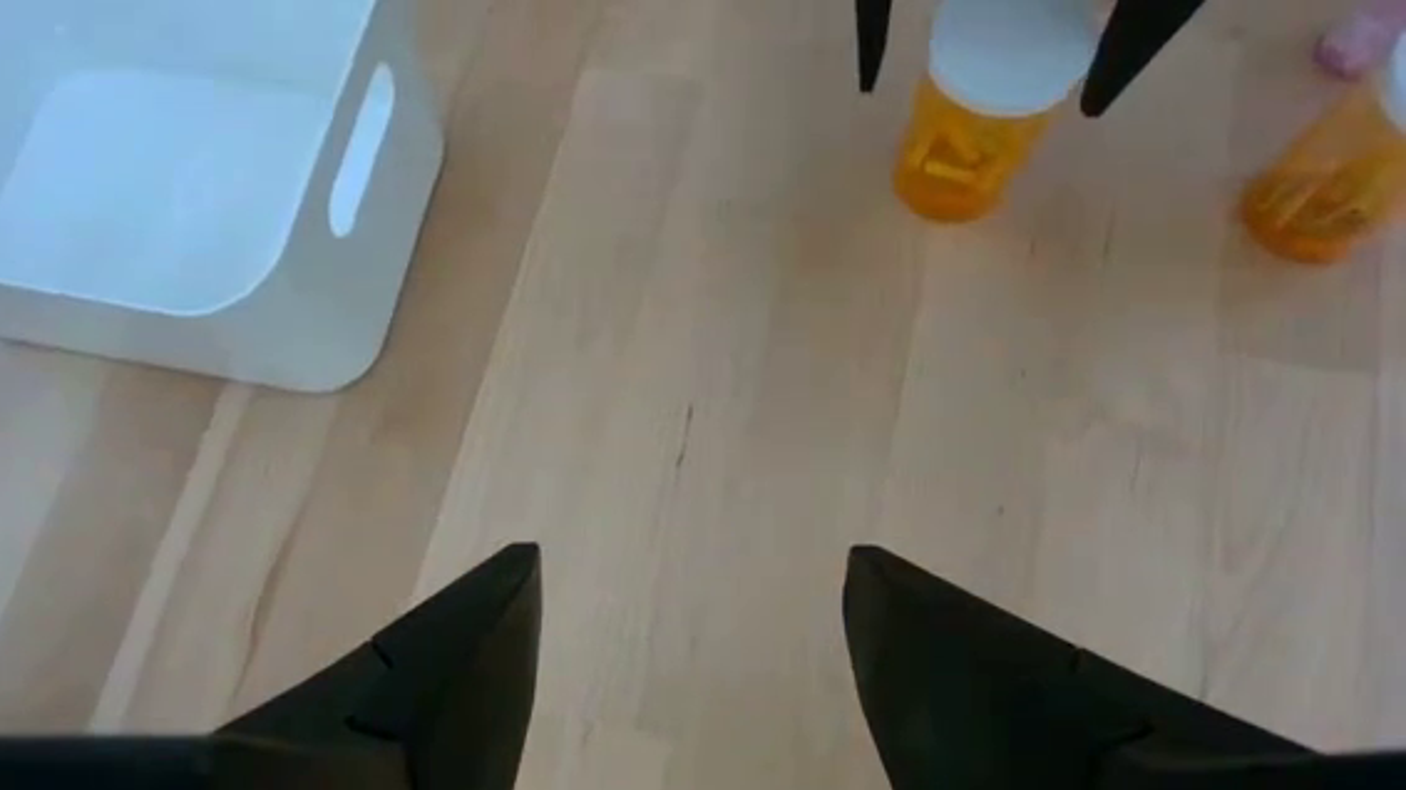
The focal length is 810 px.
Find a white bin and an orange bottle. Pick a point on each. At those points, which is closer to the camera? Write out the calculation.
White bin: pixel (127, 185), depth ≈ 32.1 cm
Orange bottle: pixel (1012, 48), depth ≈ 22.7 cm
Compare the depths: 22.7 < 32.1
Closer to the camera: orange bottle
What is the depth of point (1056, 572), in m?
0.248
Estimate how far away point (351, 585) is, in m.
0.269
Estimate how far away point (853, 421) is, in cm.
26.8
